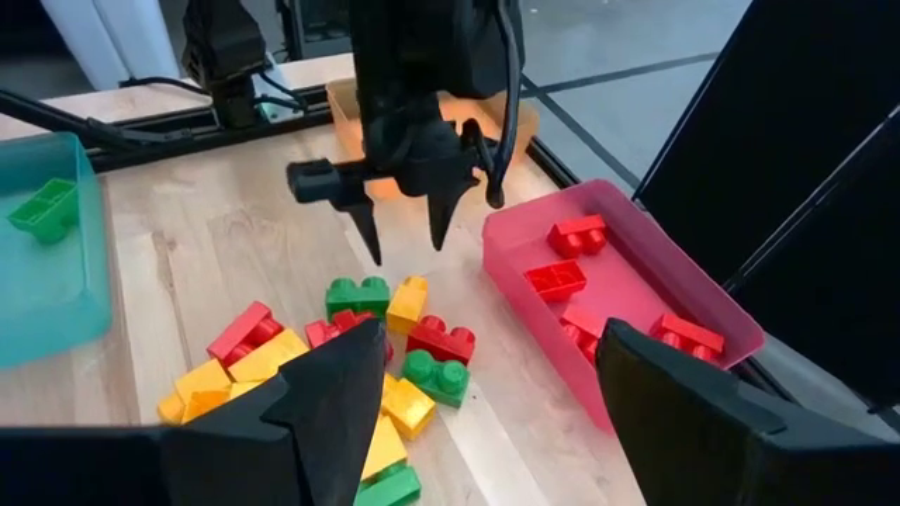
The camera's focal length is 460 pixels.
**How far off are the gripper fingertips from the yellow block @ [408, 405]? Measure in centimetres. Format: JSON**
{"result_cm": 31}

